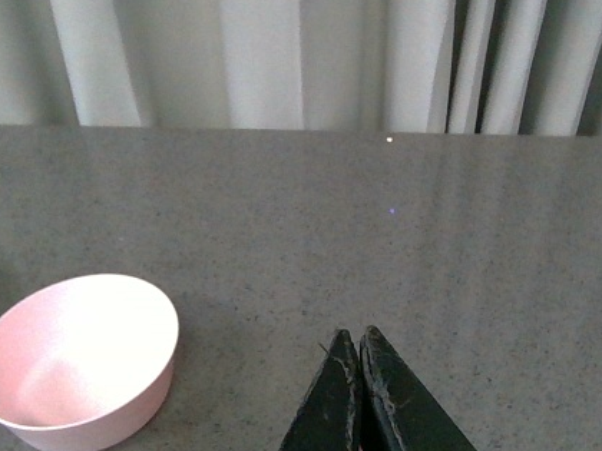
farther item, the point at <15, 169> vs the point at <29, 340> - the point at <15, 169>
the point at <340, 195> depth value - 54.7 centimeters
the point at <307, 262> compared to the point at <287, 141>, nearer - the point at <307, 262>
